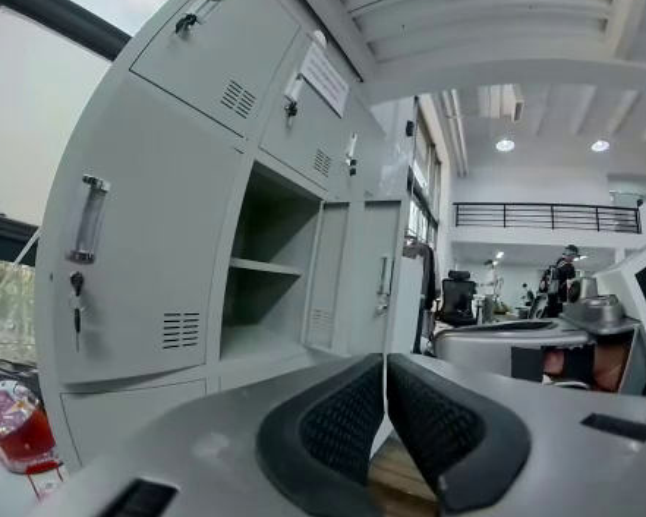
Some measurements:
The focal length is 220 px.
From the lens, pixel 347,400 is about 7.6cm away.
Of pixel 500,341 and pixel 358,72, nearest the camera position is pixel 500,341.
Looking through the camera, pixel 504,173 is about 462.5cm away.
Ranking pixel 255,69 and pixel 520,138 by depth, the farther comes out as pixel 520,138.
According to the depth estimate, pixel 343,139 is 68.9cm from the camera.
